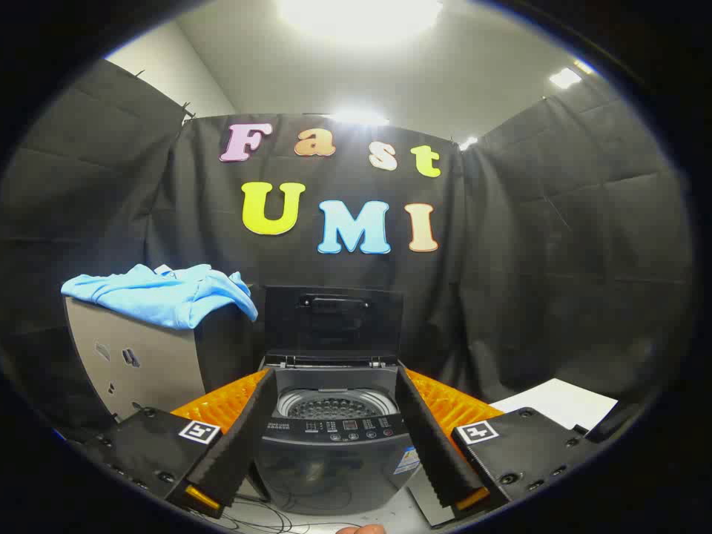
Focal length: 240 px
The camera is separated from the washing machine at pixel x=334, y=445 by 30 cm.
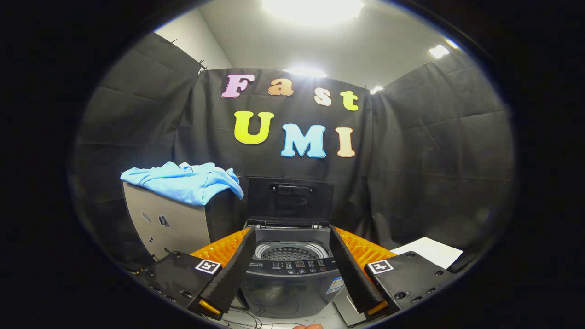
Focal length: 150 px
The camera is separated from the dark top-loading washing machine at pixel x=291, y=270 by 32 cm.
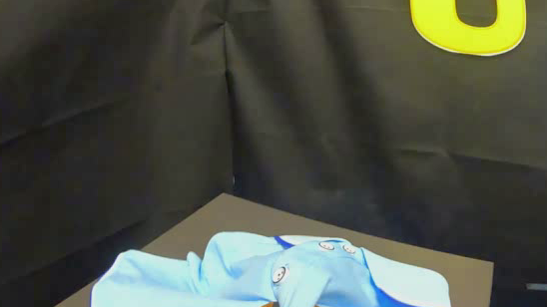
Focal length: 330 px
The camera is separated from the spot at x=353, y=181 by 90 cm.
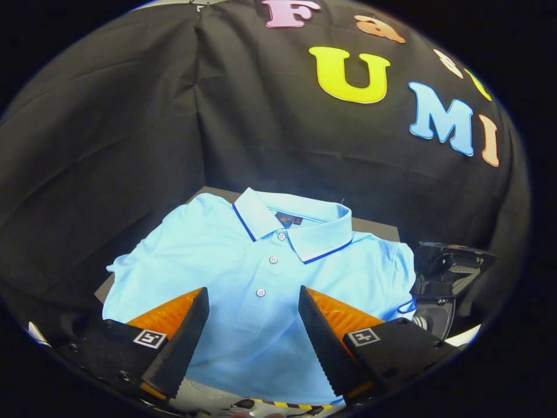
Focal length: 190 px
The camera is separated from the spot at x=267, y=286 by 19 cm.
